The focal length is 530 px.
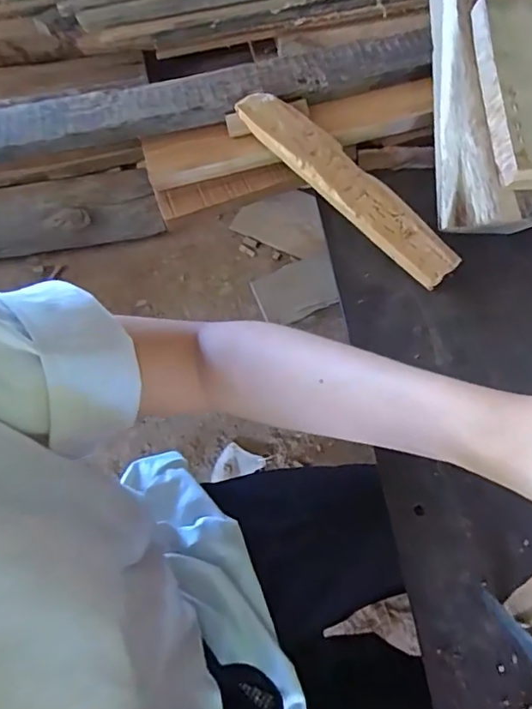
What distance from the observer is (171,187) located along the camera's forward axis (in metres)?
0.434

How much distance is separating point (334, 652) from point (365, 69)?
757mm

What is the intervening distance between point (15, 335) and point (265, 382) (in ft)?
0.434

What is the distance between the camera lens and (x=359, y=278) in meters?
0.401

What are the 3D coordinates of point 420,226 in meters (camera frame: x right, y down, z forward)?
(0.116, -0.097, 0.379)

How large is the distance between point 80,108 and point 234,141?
5.06 inches

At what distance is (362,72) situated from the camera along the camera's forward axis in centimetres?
41.9

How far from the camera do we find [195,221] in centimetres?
132.2

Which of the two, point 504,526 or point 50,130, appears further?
point 50,130

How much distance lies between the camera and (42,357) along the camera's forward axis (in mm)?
282

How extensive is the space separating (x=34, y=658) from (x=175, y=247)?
46.59 inches

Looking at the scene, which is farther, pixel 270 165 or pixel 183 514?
pixel 183 514

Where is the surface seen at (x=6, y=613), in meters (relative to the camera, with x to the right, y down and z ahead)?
(-0.102, 0.101, 0.237)

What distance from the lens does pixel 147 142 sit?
43.3cm

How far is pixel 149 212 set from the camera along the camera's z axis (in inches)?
51.21

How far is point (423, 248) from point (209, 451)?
33.17 inches

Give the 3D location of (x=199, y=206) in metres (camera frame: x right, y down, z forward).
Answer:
(-0.053, -0.123, 0.429)

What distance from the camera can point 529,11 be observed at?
1.117 feet

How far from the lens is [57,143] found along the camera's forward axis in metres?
0.432

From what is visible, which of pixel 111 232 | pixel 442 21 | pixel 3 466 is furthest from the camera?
pixel 111 232

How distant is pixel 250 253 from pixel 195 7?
0.575m

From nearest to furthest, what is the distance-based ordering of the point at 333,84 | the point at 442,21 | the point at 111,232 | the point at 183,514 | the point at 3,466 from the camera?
the point at 3,466
the point at 442,21
the point at 333,84
the point at 183,514
the point at 111,232
